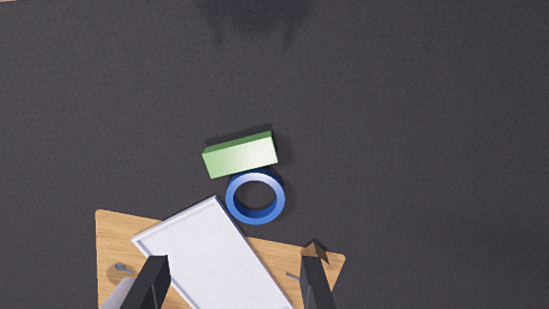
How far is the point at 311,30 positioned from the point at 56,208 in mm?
546

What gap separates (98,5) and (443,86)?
1.687 ft

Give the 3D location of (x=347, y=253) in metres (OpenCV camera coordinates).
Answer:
(0.142, 0.196, 0.522)

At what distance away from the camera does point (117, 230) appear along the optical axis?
48.5cm

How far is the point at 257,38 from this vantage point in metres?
0.38

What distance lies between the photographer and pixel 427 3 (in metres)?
0.38

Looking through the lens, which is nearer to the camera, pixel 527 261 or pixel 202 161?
pixel 202 161

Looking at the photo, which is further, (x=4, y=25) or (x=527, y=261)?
(x=527, y=261)

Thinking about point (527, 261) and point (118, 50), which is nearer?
point (118, 50)

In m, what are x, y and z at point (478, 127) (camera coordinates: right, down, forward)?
(0.323, -0.041, 0.440)

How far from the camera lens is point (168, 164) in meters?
0.44

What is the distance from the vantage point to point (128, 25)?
14.38 inches

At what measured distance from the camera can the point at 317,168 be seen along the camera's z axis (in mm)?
455

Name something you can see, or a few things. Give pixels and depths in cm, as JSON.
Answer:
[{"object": "cube", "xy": [316, 251], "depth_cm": 48.7}, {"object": "key", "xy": [121, 267], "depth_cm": 51.3}, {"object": "tray", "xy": [215, 268], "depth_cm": 52.1}, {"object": "block", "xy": [240, 154], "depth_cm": 40.4}]

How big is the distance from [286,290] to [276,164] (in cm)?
29.3

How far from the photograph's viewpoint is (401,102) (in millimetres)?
421

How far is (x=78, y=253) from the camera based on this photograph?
0.50 meters

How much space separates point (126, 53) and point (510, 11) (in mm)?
541
